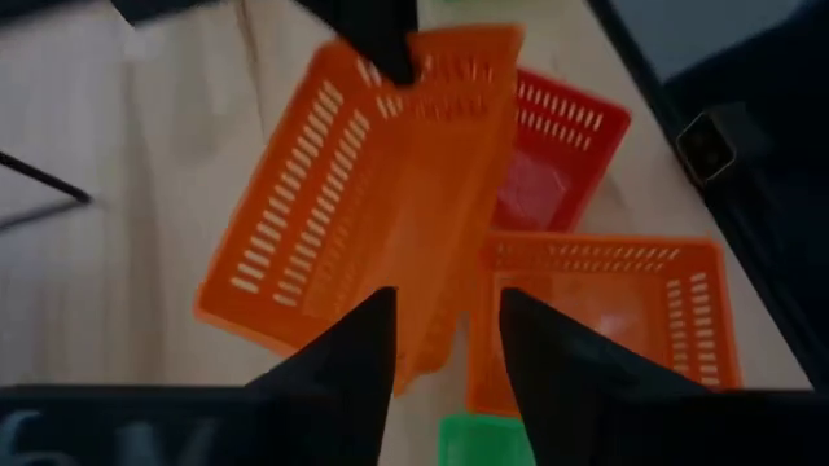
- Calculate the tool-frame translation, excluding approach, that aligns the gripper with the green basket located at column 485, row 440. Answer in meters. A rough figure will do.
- The gripper should go 0.04 meters to the right and 0.18 meters down.
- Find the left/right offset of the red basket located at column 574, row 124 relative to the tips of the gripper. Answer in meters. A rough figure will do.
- About 0.12 meters to the right.
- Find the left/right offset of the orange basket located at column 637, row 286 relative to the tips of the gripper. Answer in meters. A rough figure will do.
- About 0.16 meters to the right.
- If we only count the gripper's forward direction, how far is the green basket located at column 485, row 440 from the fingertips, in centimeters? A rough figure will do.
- Close to 13 centimeters.
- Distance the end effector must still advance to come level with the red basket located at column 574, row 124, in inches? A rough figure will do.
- Close to 10 inches.
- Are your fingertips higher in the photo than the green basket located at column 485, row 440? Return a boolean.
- True.
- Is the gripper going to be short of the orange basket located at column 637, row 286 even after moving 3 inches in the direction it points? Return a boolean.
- True
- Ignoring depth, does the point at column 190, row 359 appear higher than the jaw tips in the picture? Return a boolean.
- False.
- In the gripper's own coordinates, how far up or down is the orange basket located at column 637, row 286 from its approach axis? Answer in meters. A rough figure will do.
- You'd move 0.09 meters down.
